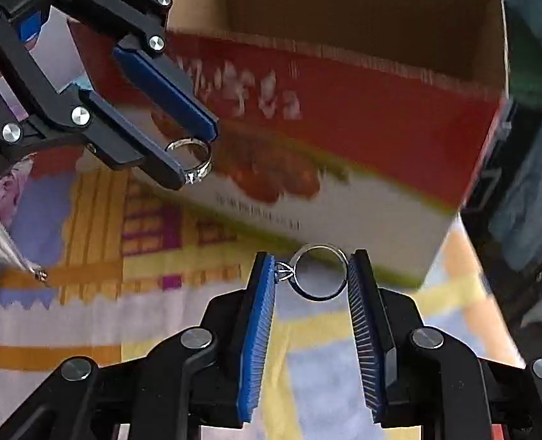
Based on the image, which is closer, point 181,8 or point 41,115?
point 41,115

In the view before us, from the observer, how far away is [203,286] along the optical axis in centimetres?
35.1

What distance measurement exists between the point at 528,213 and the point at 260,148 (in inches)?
33.90

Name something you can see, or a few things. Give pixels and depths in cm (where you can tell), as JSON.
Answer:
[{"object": "colourful patchwork cloth", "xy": [318, 415], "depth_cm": 27.7}, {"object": "open cardboard box", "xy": [350, 100], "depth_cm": 19.6}, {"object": "stone setting", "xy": [283, 271]}]

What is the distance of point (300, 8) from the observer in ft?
1.306

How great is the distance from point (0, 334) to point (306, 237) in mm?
333

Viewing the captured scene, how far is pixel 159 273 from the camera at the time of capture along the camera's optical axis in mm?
362

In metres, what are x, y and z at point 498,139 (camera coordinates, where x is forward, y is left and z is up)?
(0.732, -0.484, 0.161)

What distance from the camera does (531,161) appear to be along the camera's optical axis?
30.86 inches

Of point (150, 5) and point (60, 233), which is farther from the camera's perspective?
point (60, 233)

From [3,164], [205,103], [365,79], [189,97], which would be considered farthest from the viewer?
[3,164]

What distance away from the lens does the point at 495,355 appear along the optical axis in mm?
279

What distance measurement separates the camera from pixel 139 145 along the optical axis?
0.145 metres

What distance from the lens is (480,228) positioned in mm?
995

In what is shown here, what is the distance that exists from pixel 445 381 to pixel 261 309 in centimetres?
4.7

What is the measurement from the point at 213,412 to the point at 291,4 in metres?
0.431

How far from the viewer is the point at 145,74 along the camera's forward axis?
0.157m

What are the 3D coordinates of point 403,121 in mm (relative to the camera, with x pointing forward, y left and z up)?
(192, -69, 50)
